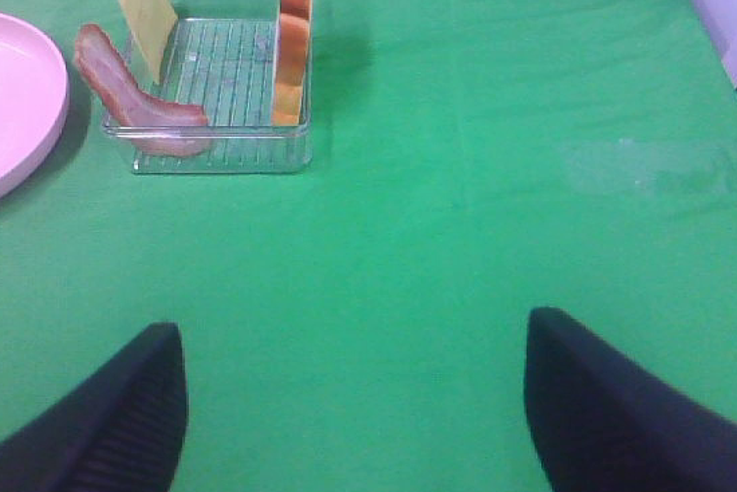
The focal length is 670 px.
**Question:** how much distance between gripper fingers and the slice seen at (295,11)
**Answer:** About 0.321m from the slice seen at (295,11).

